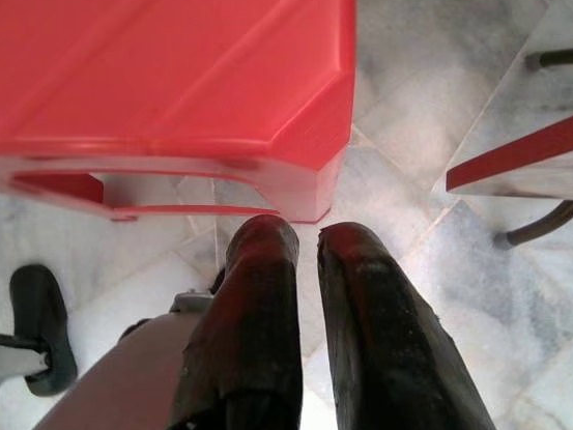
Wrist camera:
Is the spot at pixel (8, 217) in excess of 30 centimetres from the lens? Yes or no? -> yes
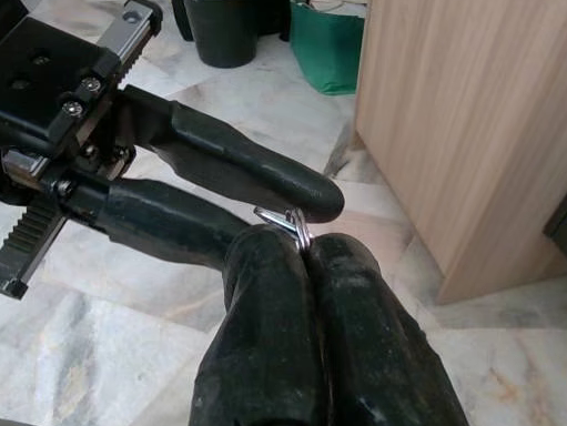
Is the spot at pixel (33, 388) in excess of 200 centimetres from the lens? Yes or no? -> no
